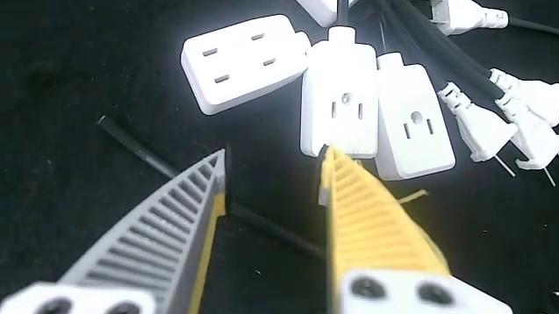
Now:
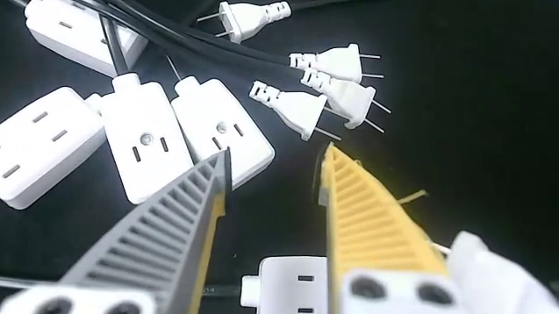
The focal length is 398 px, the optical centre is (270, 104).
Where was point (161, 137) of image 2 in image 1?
[360, 103]
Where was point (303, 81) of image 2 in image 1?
[498, 101]
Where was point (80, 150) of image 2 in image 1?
[279, 82]
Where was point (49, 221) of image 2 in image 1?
[224, 133]
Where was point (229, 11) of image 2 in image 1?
[452, 0]
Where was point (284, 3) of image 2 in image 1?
[504, 14]
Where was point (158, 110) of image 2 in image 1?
[365, 75]
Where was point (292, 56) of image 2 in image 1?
[494, 71]
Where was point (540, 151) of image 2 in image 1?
out of view
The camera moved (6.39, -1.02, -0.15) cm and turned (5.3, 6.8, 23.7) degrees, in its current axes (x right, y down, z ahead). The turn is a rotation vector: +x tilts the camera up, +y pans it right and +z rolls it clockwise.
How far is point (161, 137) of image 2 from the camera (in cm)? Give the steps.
Match in image 1: (360, 103)
Lens distortion: small
Corrected for the turn = (360, 103) rotated by (-5.3, -6.8, -23.7) degrees = (312, 113)
Shift in x = 312 - 161 = 151 px
Pixels from centre = 312 - 270 = 42 px
Depth = (focal length * move right - pixels from centre * move ahead) / shift = (398 * 6.39 - 42 * (-0.15)) / 151 = (2543.22 - (-6.3)) / 151 = 2549.52 / 151 = 16.9 cm
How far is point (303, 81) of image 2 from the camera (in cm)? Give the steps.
Match in image 1: (498, 101)
Lens distortion: small
Corrected for the turn = (498, 101) rotated by (-5.3, -6.8, -23.7) degrees = (427, 59)
Shift in x = 427 - 303 = 124 px
Pixels from centre = 427 - 270 = 157 px
Depth = (focal length * move right - pixels from centre * move ahead) / shift = (398 * 6.39 - 157 * (-0.15)) / 124 = (2543.22 - (-23.55)) / 124 = 2566.77 / 124 = 20.7 cm
